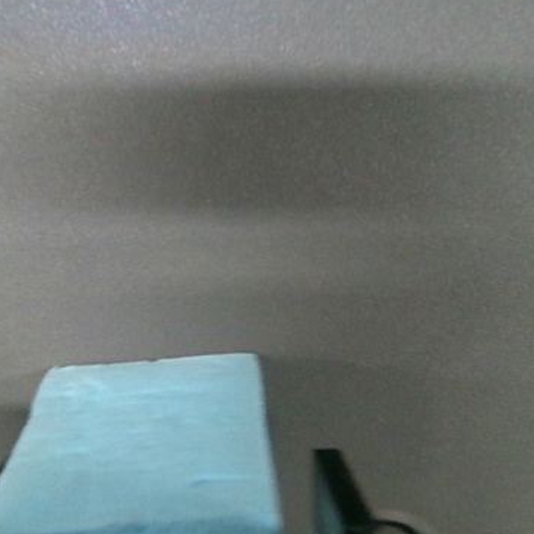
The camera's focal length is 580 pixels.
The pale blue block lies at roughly 10.5 cm from the camera.
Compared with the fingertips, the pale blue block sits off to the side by 0.5 cm to the left.
